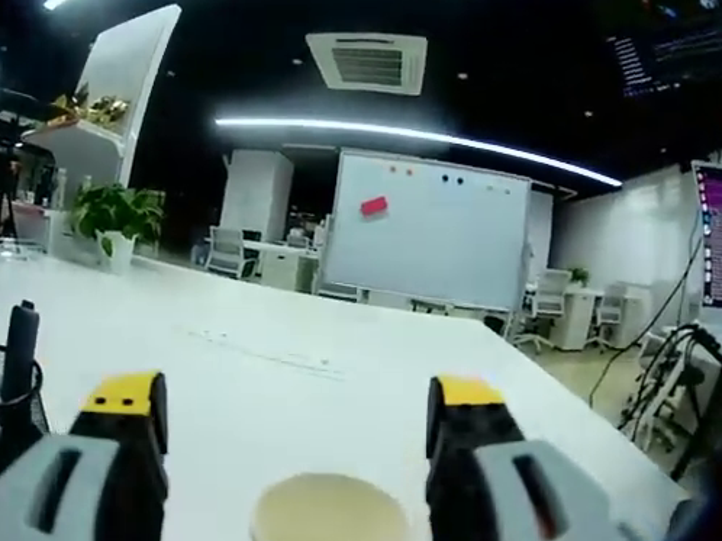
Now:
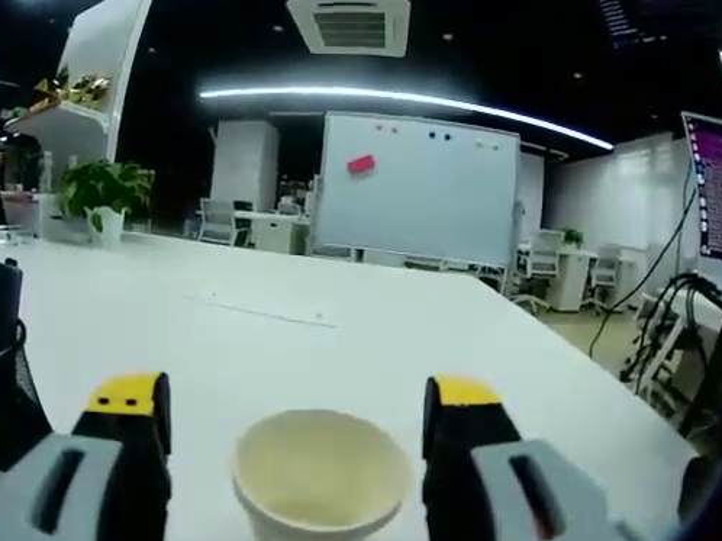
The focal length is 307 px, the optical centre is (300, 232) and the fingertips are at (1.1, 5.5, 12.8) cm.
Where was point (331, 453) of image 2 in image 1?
[335, 514]
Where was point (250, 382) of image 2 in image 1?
[254, 428]
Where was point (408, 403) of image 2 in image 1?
[409, 454]
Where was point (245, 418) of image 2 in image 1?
[252, 464]
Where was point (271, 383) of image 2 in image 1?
[276, 431]
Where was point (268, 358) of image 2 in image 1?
[273, 405]
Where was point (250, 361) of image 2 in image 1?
[254, 407]
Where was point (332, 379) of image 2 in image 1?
[335, 429]
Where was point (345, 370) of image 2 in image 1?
[348, 420]
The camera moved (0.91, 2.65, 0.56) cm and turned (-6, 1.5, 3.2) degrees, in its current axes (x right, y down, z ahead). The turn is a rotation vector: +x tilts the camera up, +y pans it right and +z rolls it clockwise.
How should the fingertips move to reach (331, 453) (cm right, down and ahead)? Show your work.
Same point in image 1: (335, 514)
Lens distortion: too large to triangulate
Depth: about 11.1 cm
Right of the camera: about 1.4 cm
Down from the camera: about 9.9 cm
Offset = (right, down, depth) - fingertips = (1.4, 9.9, 11.1) - (1.1, 5.5, 12.8) = (0.3, 4.4, -1.7) cm
Between the fingers? no
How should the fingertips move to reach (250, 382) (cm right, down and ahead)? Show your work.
Same point in image 1: (254, 428)
Lens distortion: too large to triangulate
Depth: about 30.4 cm
Right of the camera: about -5.6 cm
Down from the camera: about 16.4 cm
Offset = (right, down, depth) - fingertips = (-5.6, 16.4, 30.4) - (1.1, 5.5, 12.8) = (-6.7, 10.9, 17.6) cm
Between the fingers? no
